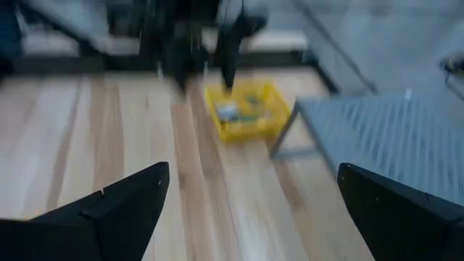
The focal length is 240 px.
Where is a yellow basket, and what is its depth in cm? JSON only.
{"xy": [235, 130], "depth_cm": 42.6}
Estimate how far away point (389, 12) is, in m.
3.28
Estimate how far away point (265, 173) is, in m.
0.43
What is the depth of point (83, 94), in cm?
48.0
